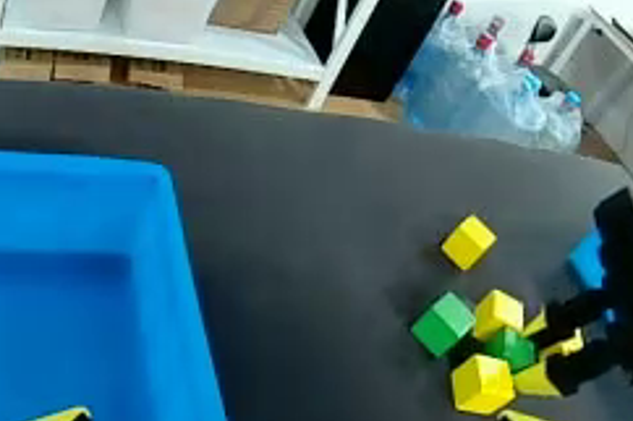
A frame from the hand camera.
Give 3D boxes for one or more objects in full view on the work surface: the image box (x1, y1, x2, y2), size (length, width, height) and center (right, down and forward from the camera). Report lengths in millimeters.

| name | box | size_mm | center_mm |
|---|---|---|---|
| yellow block | [453, 356, 515, 416] | [37, 30, 29] | [114, 124, 355] |

